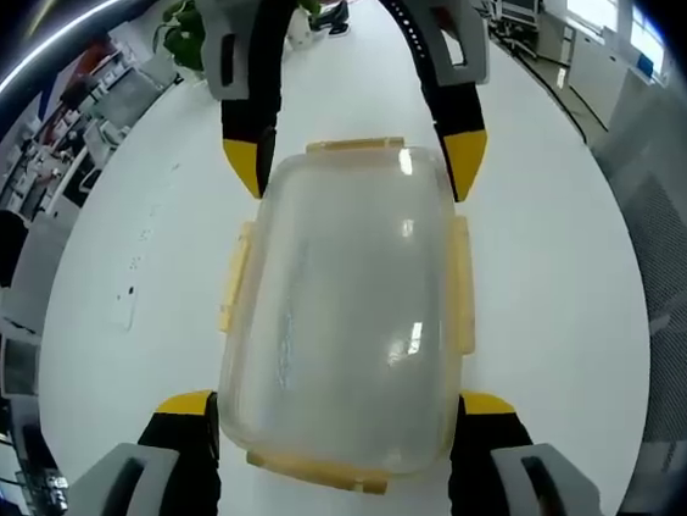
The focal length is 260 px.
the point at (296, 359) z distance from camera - 0.12 m
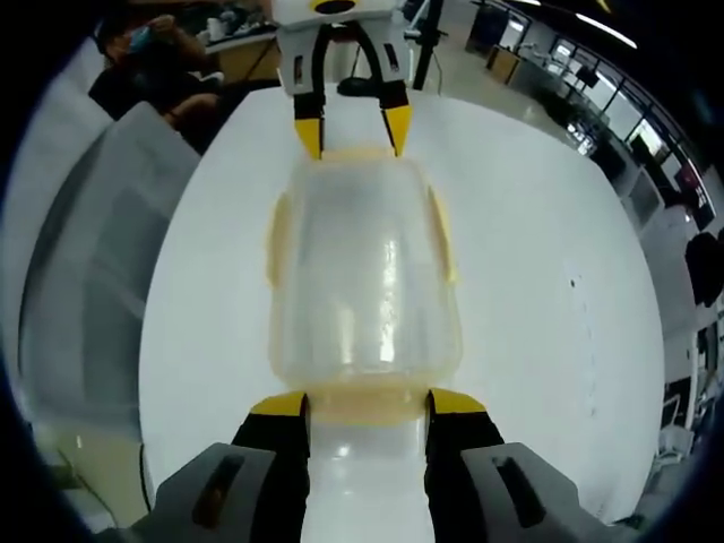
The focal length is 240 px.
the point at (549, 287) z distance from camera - 0.26 m
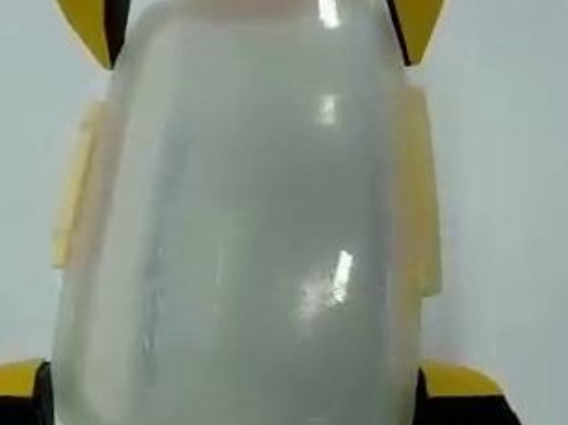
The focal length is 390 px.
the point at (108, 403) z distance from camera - 0.11 m
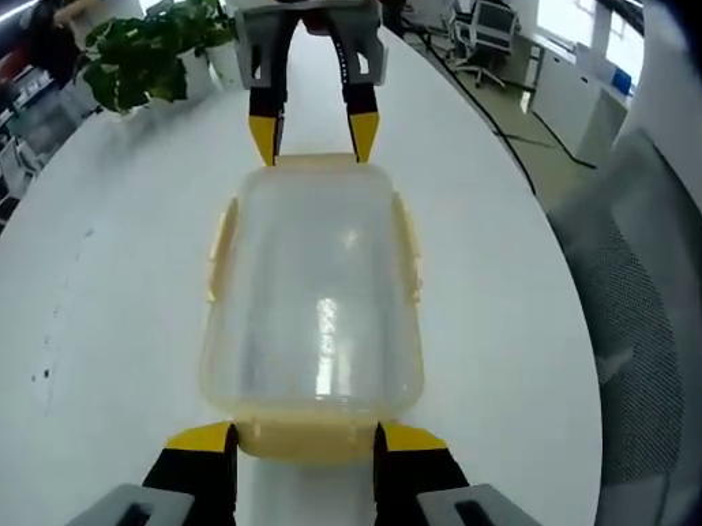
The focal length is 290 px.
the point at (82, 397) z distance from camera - 0.17 m
